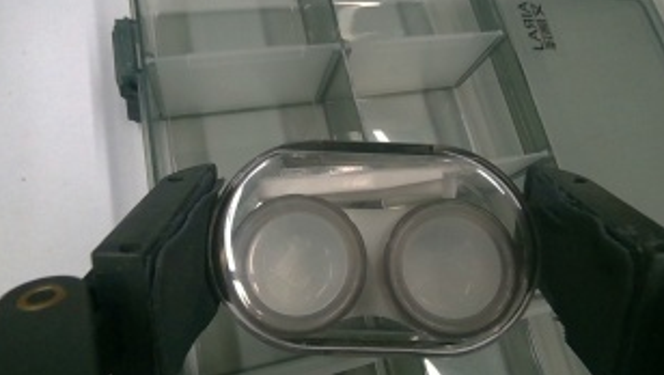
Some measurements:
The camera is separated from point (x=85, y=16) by 182 millimetres.
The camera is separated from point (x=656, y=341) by 68 millimetres.
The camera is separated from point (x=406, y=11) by 213 millimetres.
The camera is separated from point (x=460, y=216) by 83 millimetres.
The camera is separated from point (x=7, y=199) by 158 millimetres.
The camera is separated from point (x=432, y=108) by 202 millimetres.
